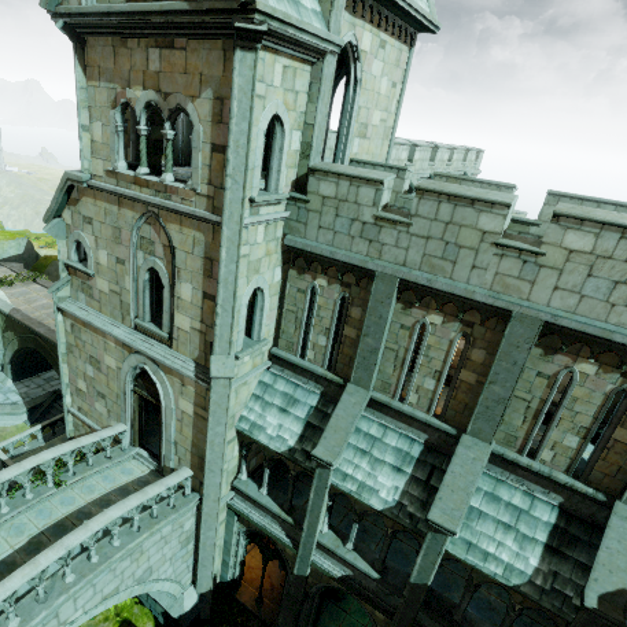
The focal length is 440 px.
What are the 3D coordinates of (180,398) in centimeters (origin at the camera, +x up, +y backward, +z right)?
(-259, -1284, -406)

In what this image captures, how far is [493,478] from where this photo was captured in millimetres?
11317

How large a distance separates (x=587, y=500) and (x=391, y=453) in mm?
4386

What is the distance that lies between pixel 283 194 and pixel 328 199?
3.94 ft

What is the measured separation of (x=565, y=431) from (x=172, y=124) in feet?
38.2

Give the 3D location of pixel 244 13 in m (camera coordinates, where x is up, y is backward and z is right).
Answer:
(5.66, -8.39, -1.34)

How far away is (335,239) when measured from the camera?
11.7 metres

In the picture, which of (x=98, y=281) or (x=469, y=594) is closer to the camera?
(x=469, y=594)

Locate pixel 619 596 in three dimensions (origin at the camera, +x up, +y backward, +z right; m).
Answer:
(-5.71, -9.38, 6.08)

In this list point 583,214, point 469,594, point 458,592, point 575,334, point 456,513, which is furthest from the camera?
point 458,592

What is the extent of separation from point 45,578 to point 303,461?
23.7 feet

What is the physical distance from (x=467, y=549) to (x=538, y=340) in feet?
17.3

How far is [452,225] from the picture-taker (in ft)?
33.6

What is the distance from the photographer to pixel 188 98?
396 inches

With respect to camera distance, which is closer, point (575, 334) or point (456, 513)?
point (575, 334)

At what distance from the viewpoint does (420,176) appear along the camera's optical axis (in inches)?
821

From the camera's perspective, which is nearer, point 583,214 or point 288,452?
point 583,214

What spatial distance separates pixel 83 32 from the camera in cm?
1096

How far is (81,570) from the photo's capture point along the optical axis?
10.2m

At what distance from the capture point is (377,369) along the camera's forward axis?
12.3m

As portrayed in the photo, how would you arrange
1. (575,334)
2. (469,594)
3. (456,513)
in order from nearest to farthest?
(575,334), (456,513), (469,594)

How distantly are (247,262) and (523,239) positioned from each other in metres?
6.35

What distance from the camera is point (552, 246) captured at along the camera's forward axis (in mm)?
9424
